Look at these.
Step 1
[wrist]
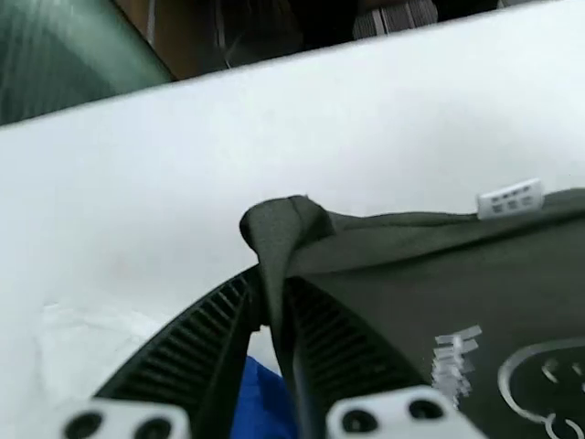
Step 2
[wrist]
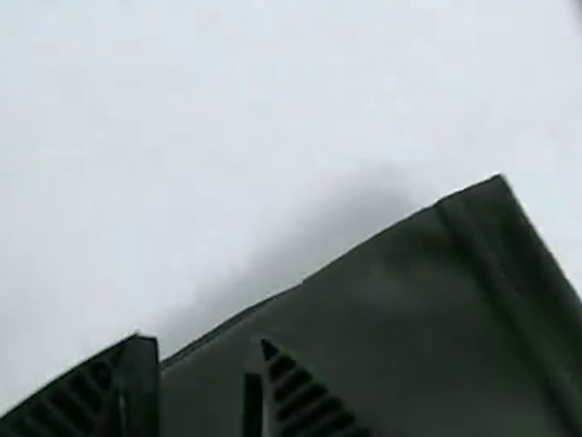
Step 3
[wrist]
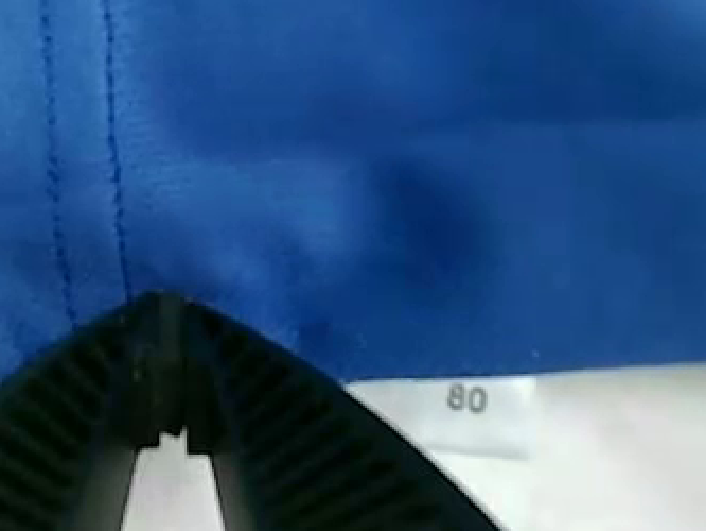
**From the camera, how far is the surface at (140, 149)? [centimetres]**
12.1 centimeters

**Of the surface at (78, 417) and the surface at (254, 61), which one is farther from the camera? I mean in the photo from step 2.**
The surface at (254, 61)

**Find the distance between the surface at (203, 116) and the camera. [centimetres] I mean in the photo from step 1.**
37.3 centimeters

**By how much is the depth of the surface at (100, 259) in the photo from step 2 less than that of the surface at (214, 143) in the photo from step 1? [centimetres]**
13.3 centimeters

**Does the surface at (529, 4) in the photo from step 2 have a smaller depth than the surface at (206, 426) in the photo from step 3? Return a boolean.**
False

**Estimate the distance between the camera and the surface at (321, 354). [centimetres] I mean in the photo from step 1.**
9.4 centimeters

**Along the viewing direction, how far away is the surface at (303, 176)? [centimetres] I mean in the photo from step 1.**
33.0 centimeters

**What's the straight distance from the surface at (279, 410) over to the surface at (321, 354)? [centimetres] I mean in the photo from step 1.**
19.2 centimeters

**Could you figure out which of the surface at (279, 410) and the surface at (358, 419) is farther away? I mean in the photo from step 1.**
The surface at (279, 410)

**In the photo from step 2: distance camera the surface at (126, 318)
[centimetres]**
22.6 centimeters

